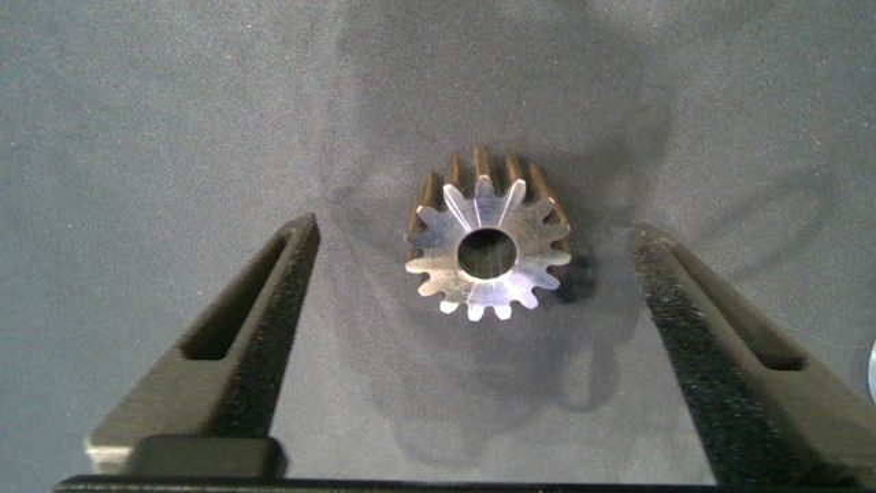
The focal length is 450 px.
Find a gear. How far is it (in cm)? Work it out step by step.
Pixel: (487, 226)
Edges: (468, 316), (513, 155)
Size in pixels = √((513 - 468)² + (316 - 155)²) = 167 px
True size ≈ 4.5 cm
Distance from the camera = focal length · true size / size in pixels = 450 · 4.5 / 167 = 12.1 cm
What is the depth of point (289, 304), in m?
0.100
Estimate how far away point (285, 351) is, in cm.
9.8
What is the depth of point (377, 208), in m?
0.139
